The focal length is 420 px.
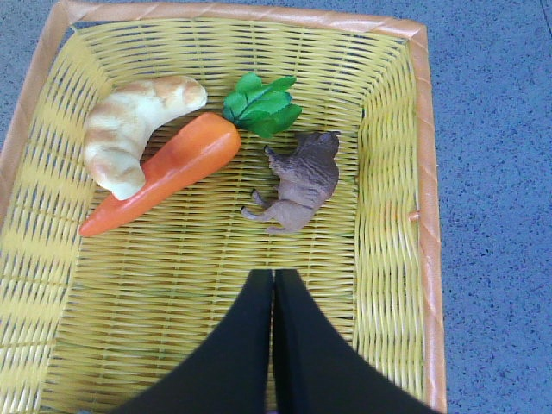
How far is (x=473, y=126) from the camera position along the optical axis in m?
0.37

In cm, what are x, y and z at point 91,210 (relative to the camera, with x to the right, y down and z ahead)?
(-14.3, 1.0, 33.6)

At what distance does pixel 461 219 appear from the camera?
34.9 centimetres

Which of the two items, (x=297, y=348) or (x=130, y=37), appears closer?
(x=297, y=348)

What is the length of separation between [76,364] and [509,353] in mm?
318

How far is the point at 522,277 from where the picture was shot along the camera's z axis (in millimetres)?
336

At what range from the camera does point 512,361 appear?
0.32m

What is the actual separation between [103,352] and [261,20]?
0.27 meters

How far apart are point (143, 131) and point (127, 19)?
0.09 metres

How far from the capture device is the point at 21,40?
1.287ft

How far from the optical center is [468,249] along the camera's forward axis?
342 millimetres

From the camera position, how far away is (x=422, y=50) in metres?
0.32

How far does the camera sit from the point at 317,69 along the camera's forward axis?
1.156 feet

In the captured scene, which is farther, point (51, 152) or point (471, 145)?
point (471, 145)

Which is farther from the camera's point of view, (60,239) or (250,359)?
(60,239)

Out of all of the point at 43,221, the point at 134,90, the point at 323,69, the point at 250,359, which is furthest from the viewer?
the point at 323,69

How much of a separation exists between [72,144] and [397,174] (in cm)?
24.6

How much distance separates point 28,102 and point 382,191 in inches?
10.32

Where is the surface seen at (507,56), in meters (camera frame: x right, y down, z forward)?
(0.214, -0.128, 0.391)

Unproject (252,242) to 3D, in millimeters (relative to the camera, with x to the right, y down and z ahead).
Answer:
(-16, 36, 334)

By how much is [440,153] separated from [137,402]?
35.2 centimetres

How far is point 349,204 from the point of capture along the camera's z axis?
0.34 m

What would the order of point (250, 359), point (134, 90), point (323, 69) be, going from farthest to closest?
1. point (323, 69)
2. point (134, 90)
3. point (250, 359)
